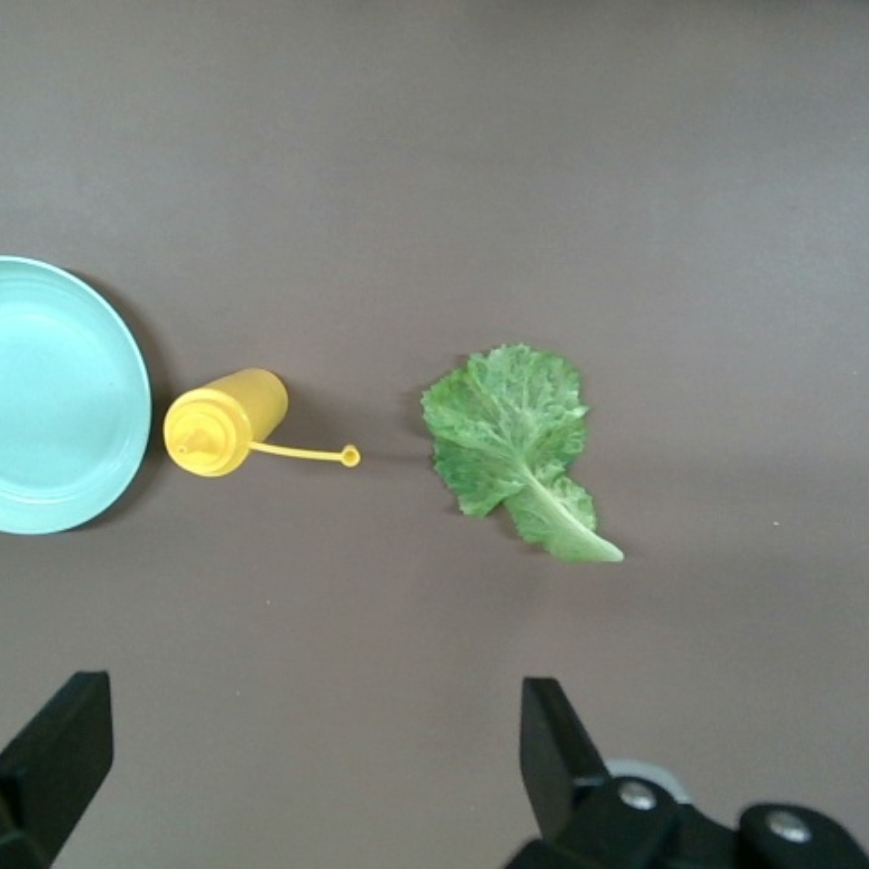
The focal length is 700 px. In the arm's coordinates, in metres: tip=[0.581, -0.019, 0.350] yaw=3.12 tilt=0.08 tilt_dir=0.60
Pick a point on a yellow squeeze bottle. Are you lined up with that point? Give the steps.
Yellow squeeze bottle: pixel (221, 420)
Where the gripper would land: (378, 441)
Error right in the image ≈ -0.075 m
Error up in the image ≈ 0.036 m
Image right, in the arm's axes = (cos(yaw), sin(yaw)) = (cos(3.12), sin(3.12)) = (-1.000, 0.022)
Image up, in the arm's axes = (-sin(yaw), cos(yaw)) = (-0.022, -1.000)
Move = error right × image right + error up × image up = -0.075 × (-1.000, 0.022) + 0.036 × (-0.022, -1.000) = (0.074, -0.038) m
Goal = tip + move = (0.581, -0.019) + (0.074, -0.038) = (0.655, -0.057) m
Distance to move = √(0.074² + (-0.038)²) = 0.083 m
Lined up (within 0.02 m)? 0.083 ≥ 0.02, so no
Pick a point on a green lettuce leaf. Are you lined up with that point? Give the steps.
Green lettuce leaf: pixel (506, 415)
Where the gripper would land: (378, 441)
Error right in the image ≈ 0.090 m
Error up in the image ≈ 0.022 m
Image right, in the arm's axes = (cos(yaw), sin(yaw)) = (cos(3.12), sin(3.12)) = (-1.000, 0.022)
Image up, in the arm's axes = (-sin(yaw), cos(yaw)) = (-0.022, -1.000)
Move = error right × image right + error up × image up = 0.090 × (-1.000, 0.022) + 0.022 × (-0.022, -1.000) = (-0.090, -0.020) m
Goal = tip + move = (0.581, -0.019) + (-0.090, -0.020) = (0.491, -0.039) m
Distance to move = √((-0.090)² + (-0.020)²) = 0.092 m
Lined up (within 0.02 m)? 0.092 ≥ 0.02, so no
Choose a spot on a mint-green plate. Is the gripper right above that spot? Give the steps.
Mint-green plate: pixel (15, 390)
Where the gripper would land: (378, 441)
Error right in the image ≈ -0.268 m
Error up in the image ≈ 0.041 m
Image right, in the arm's axes = (cos(yaw), sin(yaw)) = (cos(3.12), sin(3.12)) = (-1.000, 0.022)
Image up, in the arm's axes = (-sin(yaw), cos(yaw)) = (-0.022, -1.000)
Move = error right × image right + error up × image up = -0.268 × (-1.000, 0.022) + 0.041 × (-0.022, -1.000) = (0.267, -0.047) m
Goal = tip + move = (0.581, -0.019) + (0.267, -0.047) = (0.848, -0.066) m
Distance to move = √(0.267² + (-0.047)²) = 0.271 m
Lined up (within 0.02 m)? 0.271 ≥ 0.02, so no
